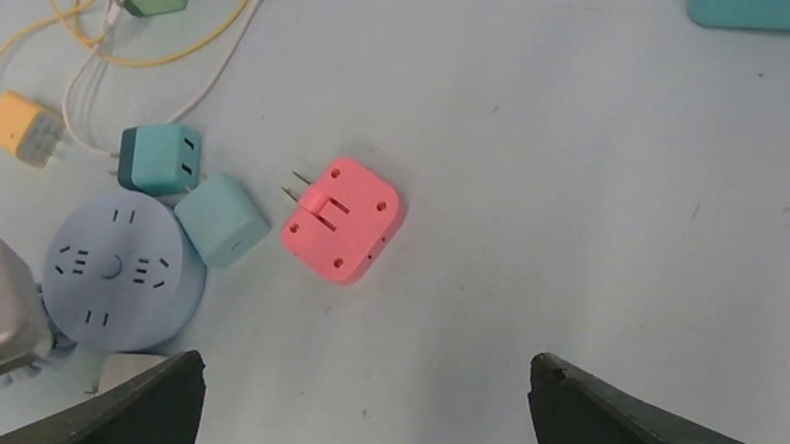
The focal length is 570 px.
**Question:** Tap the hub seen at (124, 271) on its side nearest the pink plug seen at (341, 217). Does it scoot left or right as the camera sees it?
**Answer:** left

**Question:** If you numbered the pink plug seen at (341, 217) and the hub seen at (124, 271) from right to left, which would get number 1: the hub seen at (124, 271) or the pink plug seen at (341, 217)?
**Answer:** the pink plug

